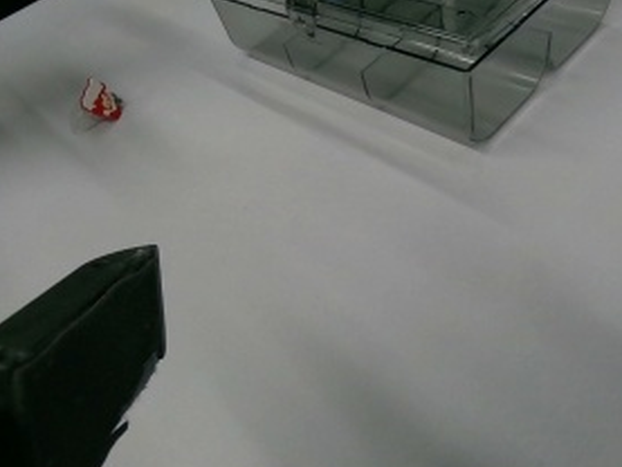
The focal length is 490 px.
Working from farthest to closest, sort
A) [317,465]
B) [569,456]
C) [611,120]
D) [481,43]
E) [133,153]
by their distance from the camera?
[133,153] > [611,120] > [481,43] > [317,465] > [569,456]

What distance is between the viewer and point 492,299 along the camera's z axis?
16.8 cm

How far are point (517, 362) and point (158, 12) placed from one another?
0.386 metres

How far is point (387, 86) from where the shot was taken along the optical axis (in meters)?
0.223

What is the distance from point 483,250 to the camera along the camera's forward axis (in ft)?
0.592

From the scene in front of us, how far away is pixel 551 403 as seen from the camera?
142mm

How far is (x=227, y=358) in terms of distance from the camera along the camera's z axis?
0.187 meters

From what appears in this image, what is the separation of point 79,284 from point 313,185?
167 millimetres

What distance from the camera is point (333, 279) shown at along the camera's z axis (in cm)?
19.4

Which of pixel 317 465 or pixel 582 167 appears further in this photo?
pixel 582 167

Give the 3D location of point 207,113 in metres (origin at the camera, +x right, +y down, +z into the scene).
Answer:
(-0.061, -0.071, 0.293)

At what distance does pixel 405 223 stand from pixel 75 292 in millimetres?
152

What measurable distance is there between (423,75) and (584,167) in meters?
0.075

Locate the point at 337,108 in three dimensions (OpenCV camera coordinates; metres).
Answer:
(0.015, -0.066, 0.258)

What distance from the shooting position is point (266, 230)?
0.221 m

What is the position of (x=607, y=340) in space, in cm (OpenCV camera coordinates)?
(9.3, 3.4, 14.7)

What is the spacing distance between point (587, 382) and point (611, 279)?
3.9 centimetres

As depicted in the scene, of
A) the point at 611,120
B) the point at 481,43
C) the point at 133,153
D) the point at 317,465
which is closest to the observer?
the point at 317,465

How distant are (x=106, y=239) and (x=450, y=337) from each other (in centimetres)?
17.5

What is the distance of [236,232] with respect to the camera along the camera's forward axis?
22.6cm

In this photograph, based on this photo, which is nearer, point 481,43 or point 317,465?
point 317,465

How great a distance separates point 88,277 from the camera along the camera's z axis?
0.070 m

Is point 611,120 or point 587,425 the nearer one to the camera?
point 587,425
